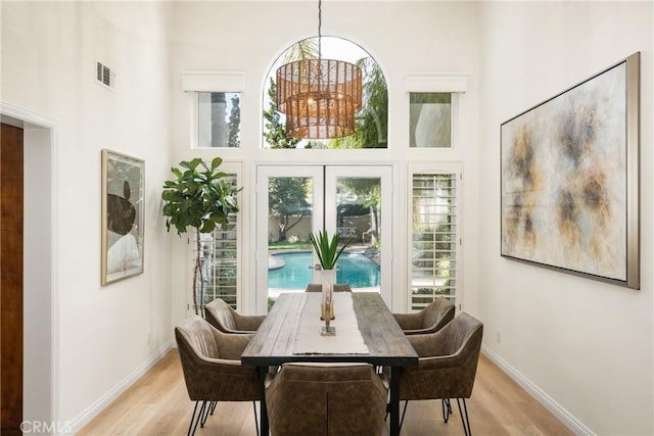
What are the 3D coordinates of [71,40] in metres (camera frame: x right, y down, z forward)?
(-1.72, -1.19, 2.86)

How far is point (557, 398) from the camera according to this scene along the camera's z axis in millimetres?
3135

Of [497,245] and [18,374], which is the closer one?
[18,374]

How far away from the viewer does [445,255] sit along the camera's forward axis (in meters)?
4.82

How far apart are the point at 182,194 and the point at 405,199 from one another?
2.38 meters

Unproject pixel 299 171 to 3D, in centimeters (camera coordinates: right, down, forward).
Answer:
(-31, -53, 484)

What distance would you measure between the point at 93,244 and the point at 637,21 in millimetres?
3733

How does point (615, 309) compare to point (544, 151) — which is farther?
point (544, 151)

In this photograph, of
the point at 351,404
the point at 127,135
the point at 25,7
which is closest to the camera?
the point at 351,404

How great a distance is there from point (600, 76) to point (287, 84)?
2008 mm

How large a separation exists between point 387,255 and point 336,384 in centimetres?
299

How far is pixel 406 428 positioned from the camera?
2947mm

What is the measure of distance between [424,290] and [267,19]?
3545 mm

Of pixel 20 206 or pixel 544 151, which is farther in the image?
pixel 544 151

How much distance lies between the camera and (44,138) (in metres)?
2.65

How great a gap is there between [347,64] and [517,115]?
1688mm

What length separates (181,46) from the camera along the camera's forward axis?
4.80 m

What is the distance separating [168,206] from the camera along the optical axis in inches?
166

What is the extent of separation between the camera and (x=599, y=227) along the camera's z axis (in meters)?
2.60

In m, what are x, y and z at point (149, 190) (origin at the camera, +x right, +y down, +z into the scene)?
(-1.72, -0.27, 4.14)

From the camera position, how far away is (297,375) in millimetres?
1950

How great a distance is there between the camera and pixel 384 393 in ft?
6.95

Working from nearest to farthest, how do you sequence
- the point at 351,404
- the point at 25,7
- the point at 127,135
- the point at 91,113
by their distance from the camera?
the point at 351,404 < the point at 25,7 < the point at 91,113 < the point at 127,135
